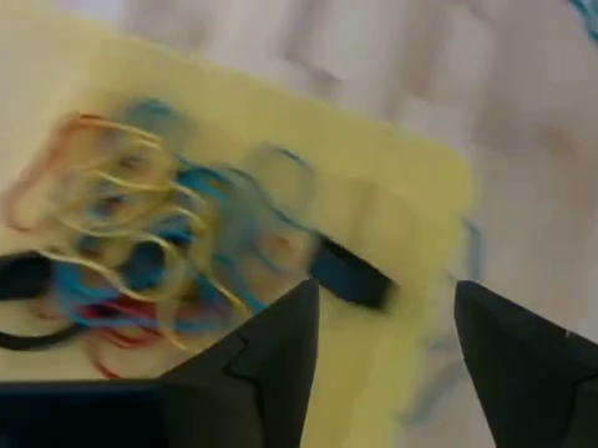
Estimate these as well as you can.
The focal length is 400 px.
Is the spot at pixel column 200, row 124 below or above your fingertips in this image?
Above.

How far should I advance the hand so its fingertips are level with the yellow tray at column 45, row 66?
~17.4cm.

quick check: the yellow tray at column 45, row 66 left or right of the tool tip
Left.

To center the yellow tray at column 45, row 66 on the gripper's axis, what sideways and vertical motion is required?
Left by 20.4cm; up by 6.5cm.

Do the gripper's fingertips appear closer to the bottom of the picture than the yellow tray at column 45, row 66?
Yes.

